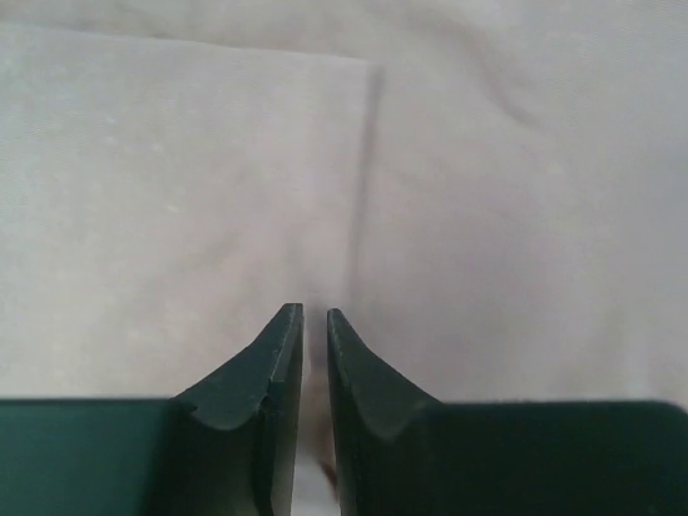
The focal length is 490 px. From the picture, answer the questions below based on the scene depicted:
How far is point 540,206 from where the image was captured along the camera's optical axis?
169mm

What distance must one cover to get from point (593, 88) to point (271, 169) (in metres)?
0.11

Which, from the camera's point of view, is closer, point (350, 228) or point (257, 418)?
point (257, 418)

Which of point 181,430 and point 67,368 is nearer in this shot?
point 181,430

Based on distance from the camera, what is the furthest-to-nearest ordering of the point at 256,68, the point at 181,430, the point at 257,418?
the point at 256,68, the point at 257,418, the point at 181,430

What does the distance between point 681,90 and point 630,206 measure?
4.0 cm

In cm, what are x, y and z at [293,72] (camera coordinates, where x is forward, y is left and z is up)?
(16.3, 1.7, 6.2)

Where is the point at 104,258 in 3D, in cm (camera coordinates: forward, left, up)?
(16.8, 8.4, 0.0)

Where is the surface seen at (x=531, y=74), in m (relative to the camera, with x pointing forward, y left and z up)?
(0.165, -0.062, 0.061)

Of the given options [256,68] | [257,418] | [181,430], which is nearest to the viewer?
[181,430]

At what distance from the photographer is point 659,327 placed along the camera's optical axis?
0.570ft

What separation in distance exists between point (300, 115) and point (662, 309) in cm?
14.0

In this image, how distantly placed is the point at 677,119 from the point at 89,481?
196 millimetres

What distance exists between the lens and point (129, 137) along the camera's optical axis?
0.16 meters

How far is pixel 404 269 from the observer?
0.17 metres

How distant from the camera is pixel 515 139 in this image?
0.547 feet

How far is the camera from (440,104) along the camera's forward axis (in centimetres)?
16.5

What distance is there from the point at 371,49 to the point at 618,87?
82 mm

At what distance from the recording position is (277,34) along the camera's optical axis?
0.16 meters

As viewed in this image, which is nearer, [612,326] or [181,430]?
[181,430]

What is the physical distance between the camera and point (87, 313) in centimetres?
17.0

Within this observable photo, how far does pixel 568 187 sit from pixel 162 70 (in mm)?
142

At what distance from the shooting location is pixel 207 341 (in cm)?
17.2
